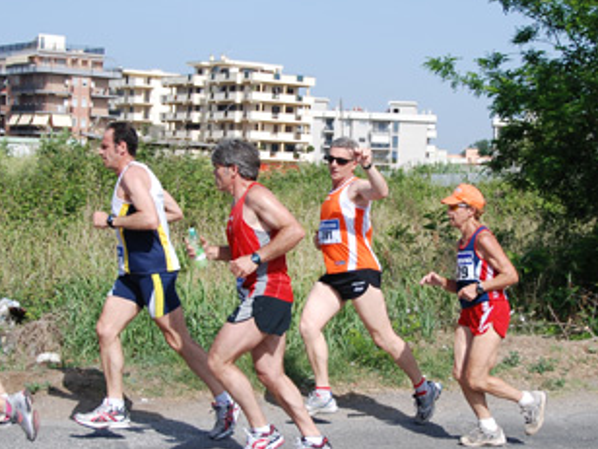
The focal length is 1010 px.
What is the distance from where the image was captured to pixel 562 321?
11.9 meters

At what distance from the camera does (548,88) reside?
11093 mm

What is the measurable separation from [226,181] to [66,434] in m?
2.16

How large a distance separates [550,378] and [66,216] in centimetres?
718

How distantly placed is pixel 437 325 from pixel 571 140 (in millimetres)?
2944

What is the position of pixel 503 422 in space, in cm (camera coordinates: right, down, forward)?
(157, 152, 770)

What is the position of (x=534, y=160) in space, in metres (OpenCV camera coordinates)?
(2.76, -0.75, 11.70)

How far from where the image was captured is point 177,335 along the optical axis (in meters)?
7.15

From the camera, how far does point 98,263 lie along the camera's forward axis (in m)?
11.0

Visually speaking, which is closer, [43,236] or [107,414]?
[107,414]

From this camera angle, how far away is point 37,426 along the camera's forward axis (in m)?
6.38

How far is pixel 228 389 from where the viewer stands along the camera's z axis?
6.25 meters

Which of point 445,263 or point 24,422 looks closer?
point 24,422

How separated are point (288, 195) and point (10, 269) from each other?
842 centimetres

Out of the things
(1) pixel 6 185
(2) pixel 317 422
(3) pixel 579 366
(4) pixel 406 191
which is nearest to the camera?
(2) pixel 317 422

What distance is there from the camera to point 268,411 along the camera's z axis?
7.90 metres

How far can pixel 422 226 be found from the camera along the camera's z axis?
1412cm

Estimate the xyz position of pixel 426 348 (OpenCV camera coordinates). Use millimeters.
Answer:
(1230, 1202, 9745)

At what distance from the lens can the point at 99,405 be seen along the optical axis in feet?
25.5

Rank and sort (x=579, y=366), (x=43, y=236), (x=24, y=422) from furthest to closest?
(x=43, y=236), (x=579, y=366), (x=24, y=422)

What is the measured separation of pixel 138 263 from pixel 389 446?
6.99 ft

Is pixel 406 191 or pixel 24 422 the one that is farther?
pixel 406 191

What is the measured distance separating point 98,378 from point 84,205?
6126 millimetres
